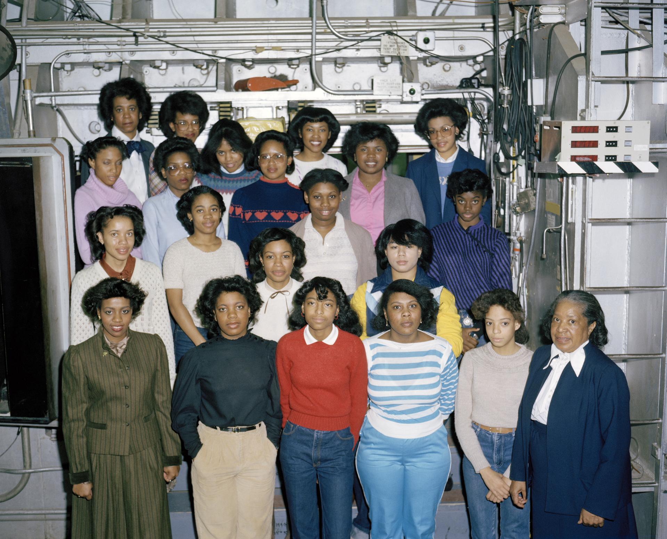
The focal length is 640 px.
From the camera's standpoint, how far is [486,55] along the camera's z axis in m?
5.04

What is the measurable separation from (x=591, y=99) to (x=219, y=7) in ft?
10.6

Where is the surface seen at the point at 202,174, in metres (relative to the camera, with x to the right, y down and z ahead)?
(-0.88, -0.63, 4.31)

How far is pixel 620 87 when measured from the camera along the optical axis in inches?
170

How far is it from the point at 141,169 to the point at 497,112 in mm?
2560

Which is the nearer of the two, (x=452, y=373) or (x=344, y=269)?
(x=452, y=373)

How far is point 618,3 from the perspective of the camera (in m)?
3.32

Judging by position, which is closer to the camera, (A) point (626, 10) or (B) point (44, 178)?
(B) point (44, 178)

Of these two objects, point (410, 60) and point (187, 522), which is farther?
point (410, 60)

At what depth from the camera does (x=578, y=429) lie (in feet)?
9.61

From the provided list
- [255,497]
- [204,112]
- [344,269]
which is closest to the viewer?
[255,497]

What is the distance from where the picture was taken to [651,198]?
3.87 meters

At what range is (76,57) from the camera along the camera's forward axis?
16.4 feet

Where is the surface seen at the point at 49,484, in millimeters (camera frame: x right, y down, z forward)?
(-2188, 1659, 4969)

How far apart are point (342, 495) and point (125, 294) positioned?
1.45 m

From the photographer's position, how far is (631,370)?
4.09 m

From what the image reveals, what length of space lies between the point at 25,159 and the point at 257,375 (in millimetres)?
1873

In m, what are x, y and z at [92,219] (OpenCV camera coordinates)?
(-1.39, -0.29, 3.73)

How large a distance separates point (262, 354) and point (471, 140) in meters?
2.89

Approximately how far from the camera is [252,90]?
16.0 ft

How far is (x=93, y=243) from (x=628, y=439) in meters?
2.91

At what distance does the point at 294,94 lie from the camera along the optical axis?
4.93m

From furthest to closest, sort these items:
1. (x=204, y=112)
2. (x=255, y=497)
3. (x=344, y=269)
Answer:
(x=204, y=112) → (x=344, y=269) → (x=255, y=497)
